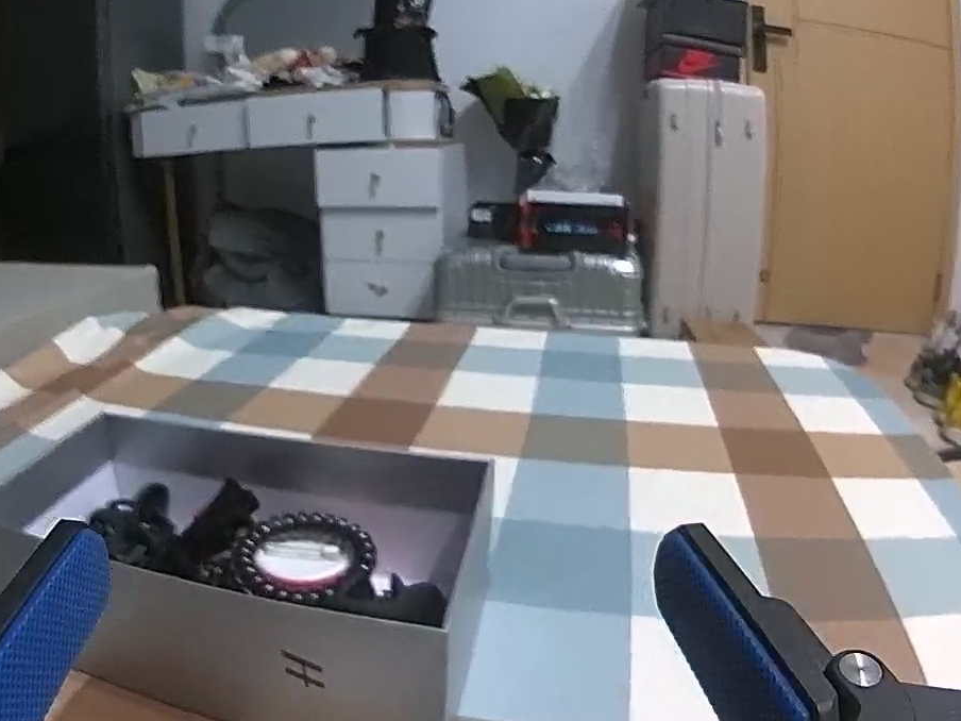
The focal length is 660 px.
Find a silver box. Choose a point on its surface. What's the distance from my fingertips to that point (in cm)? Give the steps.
Where the fingertips would meet: at (390, 517), depth ≈ 12.9 cm
Silver box: at (506, 286), depth ≈ 141.1 cm
Ahead = object depth − fingertip depth = 141.1 − 12.9 = 128.2 cm
Right of the fingertips ≈ 26.3 cm
Down from the fingertips ≈ -14.6 cm
Distance = √(ahead² + right² + down²) = √(128.2² + 26.3² + (-14.6)²) = 131.7 cm
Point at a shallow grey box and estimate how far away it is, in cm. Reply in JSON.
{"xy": [358, 685], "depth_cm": 16.5}
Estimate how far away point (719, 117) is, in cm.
133.5
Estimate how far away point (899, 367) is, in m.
1.48
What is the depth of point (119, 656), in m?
0.19
